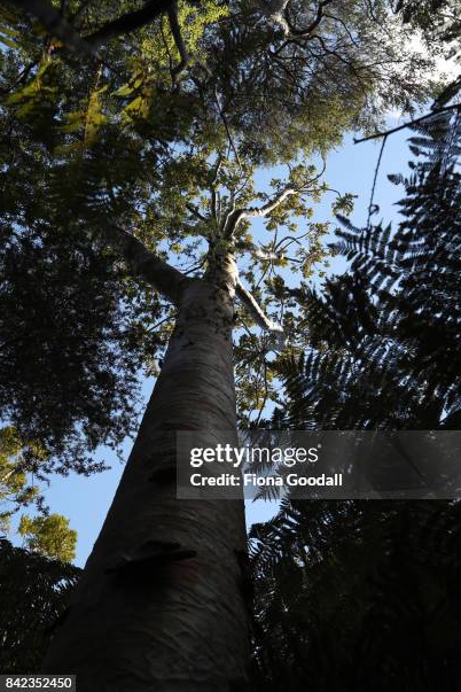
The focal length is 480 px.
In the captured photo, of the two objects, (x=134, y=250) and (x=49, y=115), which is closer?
(x=49, y=115)

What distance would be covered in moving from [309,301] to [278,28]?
15.7 ft

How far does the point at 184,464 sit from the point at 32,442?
578 cm

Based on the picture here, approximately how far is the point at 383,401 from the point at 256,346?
5.42 meters

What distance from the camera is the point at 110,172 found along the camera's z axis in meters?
1.90

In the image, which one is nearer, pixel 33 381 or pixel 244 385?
pixel 33 381

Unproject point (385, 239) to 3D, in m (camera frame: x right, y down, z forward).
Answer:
(0.61, -0.42, 1.86)

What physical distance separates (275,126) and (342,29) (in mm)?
2528

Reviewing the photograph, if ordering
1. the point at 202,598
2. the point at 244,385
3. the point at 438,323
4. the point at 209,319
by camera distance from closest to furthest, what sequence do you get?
the point at 202,598 < the point at 438,323 < the point at 209,319 < the point at 244,385

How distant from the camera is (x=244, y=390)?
835 cm

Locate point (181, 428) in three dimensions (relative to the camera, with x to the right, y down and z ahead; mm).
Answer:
(-202, 342, 1966)

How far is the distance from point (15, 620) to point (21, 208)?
4554mm

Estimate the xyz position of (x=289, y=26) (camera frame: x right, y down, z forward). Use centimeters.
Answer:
(62, -333, 498)

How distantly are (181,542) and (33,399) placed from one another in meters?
5.34

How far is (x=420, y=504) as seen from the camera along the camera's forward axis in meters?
1.63

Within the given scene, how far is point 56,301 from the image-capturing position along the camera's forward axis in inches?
229

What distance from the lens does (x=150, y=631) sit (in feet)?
3.50

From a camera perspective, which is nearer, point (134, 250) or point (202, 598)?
point (202, 598)

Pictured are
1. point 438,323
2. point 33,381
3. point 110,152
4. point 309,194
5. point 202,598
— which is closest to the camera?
point 202,598

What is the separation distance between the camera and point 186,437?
190 cm

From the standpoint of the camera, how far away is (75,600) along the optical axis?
4.36ft

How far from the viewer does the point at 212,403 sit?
230 cm

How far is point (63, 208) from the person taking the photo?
198cm
